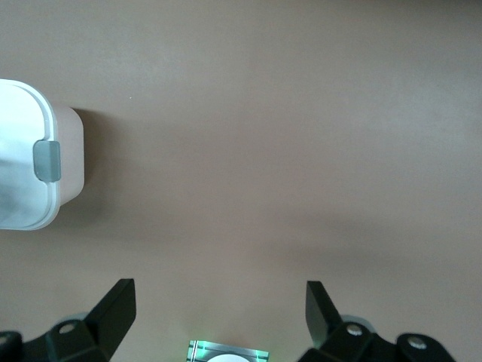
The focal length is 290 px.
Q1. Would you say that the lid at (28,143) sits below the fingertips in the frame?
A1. no

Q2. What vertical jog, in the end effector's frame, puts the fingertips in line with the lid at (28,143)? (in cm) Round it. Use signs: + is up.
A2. 9

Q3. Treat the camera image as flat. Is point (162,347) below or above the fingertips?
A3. below

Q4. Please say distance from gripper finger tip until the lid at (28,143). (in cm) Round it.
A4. 44

